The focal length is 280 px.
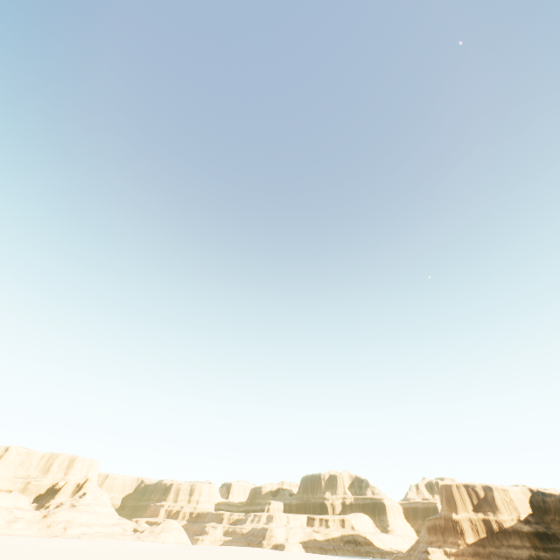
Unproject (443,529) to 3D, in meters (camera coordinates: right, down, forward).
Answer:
(36.55, 55.96, 62.72)

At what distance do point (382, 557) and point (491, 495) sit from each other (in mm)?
30771

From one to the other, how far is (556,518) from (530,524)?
23.6 feet

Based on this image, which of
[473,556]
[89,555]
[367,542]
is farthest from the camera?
[367,542]

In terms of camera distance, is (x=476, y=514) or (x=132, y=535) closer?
(x=476, y=514)

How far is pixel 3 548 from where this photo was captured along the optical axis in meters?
43.7

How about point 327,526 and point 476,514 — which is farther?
point 327,526

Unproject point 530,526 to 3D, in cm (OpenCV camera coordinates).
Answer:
(5257, 5165, 5872)

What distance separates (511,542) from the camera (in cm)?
5712

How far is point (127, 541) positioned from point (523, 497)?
309 feet

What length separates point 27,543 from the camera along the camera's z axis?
51250 millimetres

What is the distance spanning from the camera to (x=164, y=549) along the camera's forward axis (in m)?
60.6

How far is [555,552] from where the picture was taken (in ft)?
180

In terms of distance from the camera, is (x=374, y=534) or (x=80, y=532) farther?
(x=374, y=534)

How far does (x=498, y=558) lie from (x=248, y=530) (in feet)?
195

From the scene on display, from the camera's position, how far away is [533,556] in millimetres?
54188

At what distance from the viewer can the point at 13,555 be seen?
36.6 metres

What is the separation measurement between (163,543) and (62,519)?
26.9m

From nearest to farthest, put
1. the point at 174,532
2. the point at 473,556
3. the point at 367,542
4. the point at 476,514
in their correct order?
1. the point at 473,556
2. the point at 476,514
3. the point at 367,542
4. the point at 174,532

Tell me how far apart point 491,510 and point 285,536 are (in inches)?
1941

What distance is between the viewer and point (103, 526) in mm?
77000

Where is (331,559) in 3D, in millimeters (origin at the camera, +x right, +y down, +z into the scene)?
(11054, 60374, 60469)

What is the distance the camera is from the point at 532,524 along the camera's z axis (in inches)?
2334
